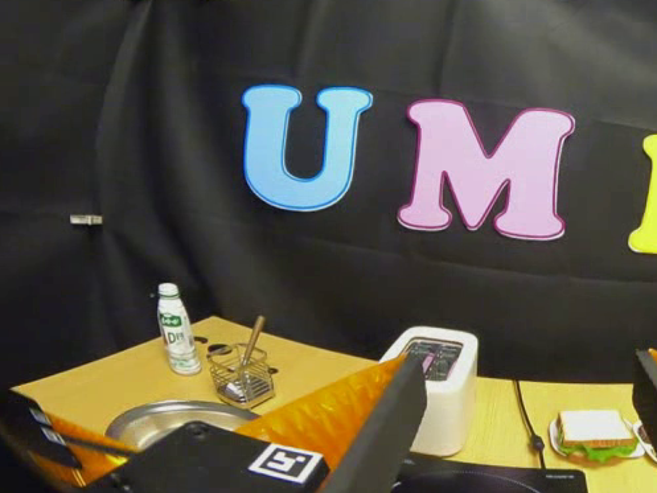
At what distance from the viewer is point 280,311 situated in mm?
1143

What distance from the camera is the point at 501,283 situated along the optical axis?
911 mm

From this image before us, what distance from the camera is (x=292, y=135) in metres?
1.030

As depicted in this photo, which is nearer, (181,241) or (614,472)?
(614,472)

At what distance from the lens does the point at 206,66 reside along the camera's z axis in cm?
102.8

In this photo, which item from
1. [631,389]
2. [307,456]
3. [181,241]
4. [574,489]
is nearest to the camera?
[307,456]

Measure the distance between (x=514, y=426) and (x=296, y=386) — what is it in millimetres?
412

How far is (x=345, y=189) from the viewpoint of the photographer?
102.1 cm

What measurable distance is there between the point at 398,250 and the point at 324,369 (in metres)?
0.357

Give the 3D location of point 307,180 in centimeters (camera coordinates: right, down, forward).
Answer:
(-5.4, -17.6, 104.5)

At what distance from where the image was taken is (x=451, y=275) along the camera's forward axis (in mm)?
954

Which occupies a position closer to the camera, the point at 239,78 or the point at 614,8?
the point at 614,8

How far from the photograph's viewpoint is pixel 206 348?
0.955m

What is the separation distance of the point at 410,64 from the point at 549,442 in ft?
3.063

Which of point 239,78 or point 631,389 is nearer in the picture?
point 631,389

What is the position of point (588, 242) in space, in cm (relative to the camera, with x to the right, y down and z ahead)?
(56.3, 0.4, 81.6)

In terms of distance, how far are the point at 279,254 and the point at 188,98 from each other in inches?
20.05

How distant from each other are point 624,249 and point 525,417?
49.2 centimetres

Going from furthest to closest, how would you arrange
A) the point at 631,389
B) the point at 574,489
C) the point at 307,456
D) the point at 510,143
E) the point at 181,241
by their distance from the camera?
the point at 181,241 → the point at 510,143 → the point at 631,389 → the point at 574,489 → the point at 307,456

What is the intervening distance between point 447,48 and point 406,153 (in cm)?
30.1

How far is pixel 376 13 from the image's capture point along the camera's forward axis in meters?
0.922

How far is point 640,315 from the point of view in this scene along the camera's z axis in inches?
31.38

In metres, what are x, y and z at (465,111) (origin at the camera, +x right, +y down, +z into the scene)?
(0.296, -0.341, 0.874)
